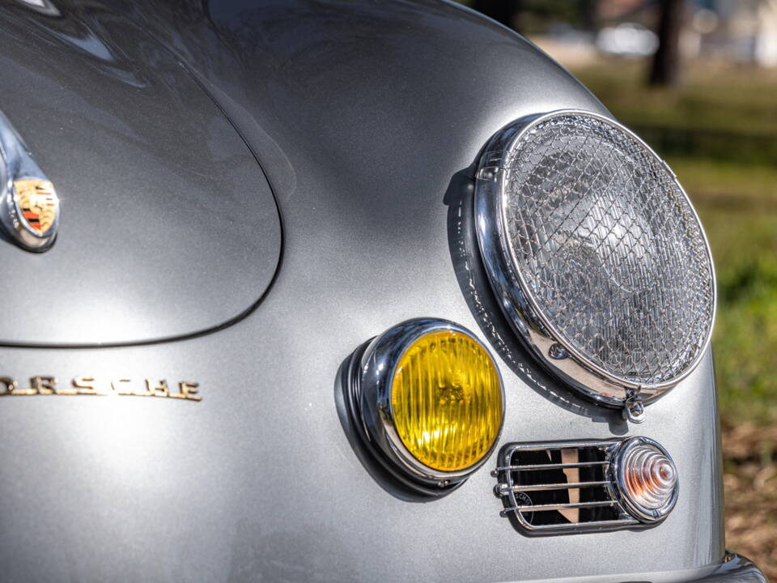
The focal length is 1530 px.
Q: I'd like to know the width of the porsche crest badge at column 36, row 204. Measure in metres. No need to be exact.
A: Approximately 0.03 m
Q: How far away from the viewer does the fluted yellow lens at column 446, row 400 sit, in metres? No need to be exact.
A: Approximately 0.91 m
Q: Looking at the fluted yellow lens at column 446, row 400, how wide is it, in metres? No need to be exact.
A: Approximately 0.08 m
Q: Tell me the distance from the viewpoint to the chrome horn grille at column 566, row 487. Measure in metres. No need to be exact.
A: Approximately 0.97 m
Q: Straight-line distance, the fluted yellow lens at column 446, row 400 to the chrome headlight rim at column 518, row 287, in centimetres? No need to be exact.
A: Approximately 10 cm
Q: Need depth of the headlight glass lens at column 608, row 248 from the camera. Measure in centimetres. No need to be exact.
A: Approximately 100 cm
